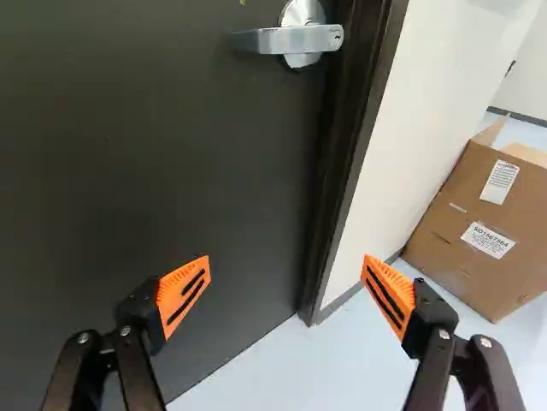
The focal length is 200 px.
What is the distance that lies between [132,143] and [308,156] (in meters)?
0.307

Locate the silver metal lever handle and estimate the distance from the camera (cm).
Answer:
(287, 39), 22.8 cm

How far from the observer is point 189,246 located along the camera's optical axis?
1.269 feet

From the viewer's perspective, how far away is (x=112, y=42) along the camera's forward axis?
0.199 metres

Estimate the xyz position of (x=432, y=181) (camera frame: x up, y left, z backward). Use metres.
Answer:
(0.127, -0.590, -0.793)

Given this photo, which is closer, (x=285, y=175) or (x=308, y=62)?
(x=308, y=62)

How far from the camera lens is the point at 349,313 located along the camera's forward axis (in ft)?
3.079

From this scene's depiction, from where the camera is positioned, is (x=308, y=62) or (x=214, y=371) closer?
(x=308, y=62)

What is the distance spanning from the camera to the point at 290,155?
0.409 meters

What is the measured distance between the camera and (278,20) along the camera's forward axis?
272 millimetres

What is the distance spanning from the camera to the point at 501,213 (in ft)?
2.525

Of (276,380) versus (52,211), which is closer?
(52,211)

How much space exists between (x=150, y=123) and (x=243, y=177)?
0.160 m

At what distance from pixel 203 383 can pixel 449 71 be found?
3.832 feet

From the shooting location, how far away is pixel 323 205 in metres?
0.513

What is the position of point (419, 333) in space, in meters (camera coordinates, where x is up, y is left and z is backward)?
(-0.066, -0.076, -0.111)

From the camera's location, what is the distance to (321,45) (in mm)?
253

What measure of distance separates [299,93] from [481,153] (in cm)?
84.5
